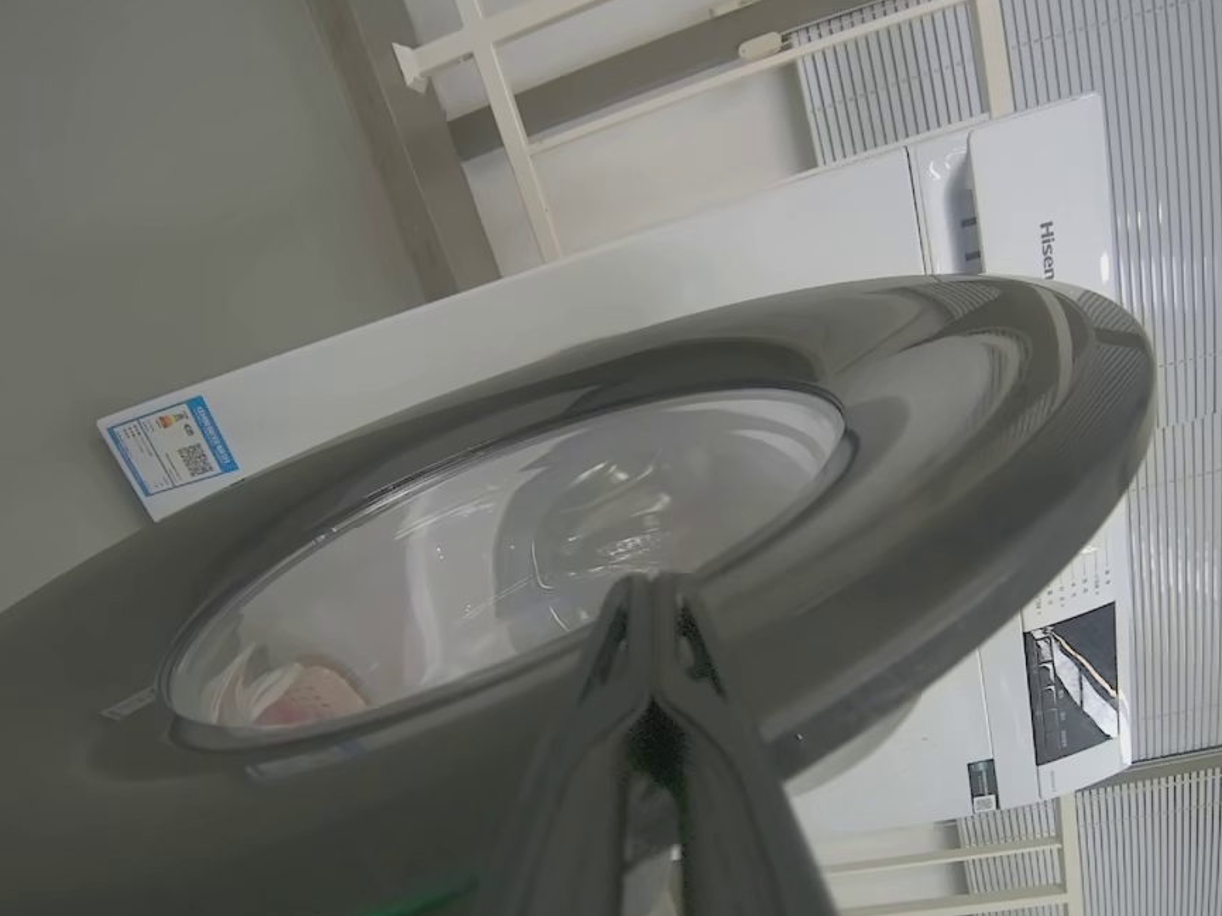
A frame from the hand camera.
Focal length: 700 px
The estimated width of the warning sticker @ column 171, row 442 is 6.5 cm.
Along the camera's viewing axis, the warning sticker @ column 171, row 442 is 57.0 cm out.
